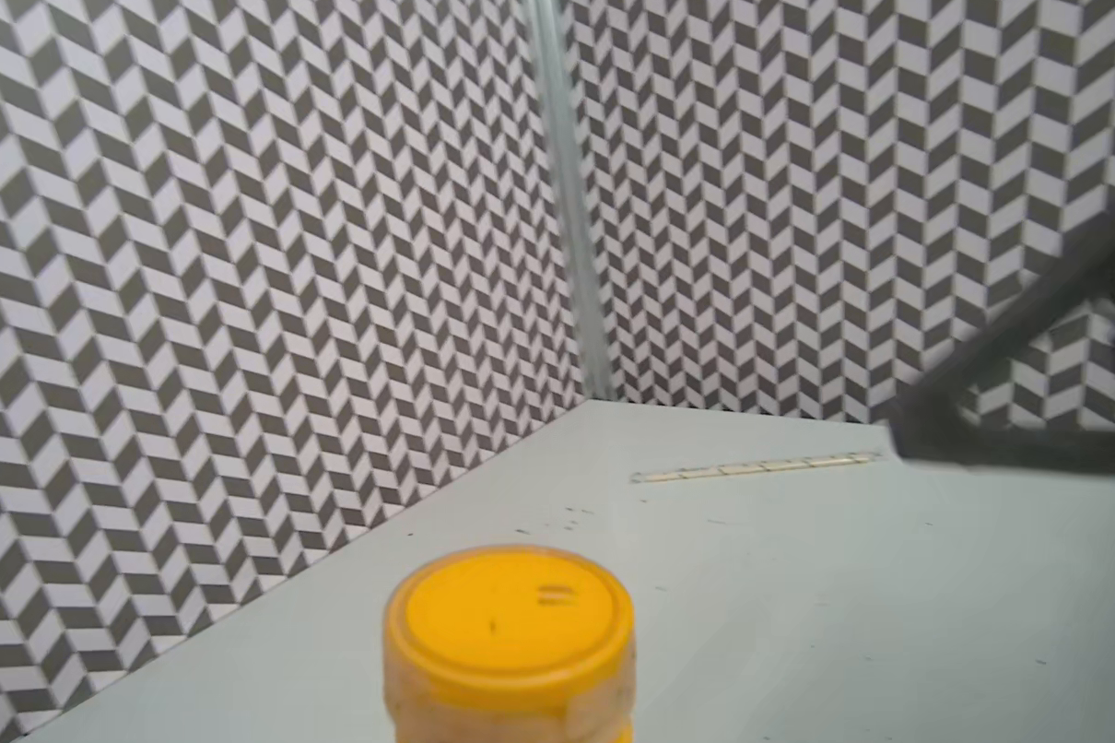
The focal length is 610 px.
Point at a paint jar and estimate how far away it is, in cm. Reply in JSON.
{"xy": [508, 626], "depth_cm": 7.9}
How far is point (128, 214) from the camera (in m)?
0.482
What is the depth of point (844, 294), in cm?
63.2
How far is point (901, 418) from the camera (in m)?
0.150
